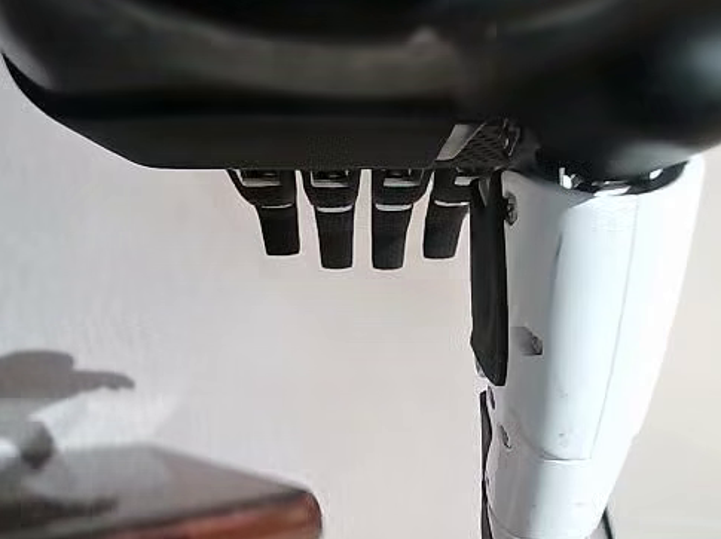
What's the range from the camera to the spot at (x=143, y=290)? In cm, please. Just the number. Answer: 44.2
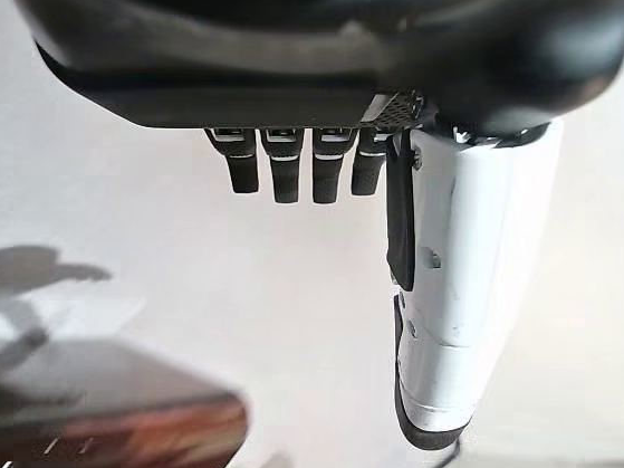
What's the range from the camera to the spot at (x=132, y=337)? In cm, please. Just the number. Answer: 39.3
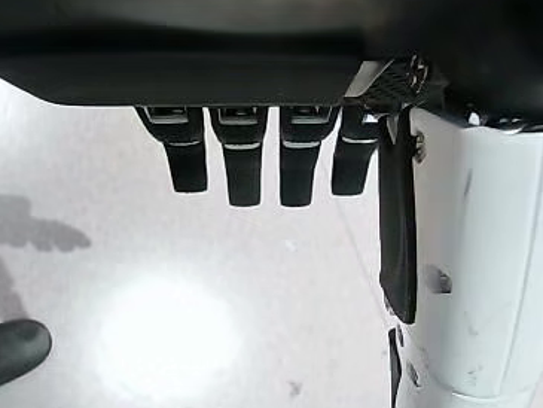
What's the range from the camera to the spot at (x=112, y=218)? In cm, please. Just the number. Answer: 37.3
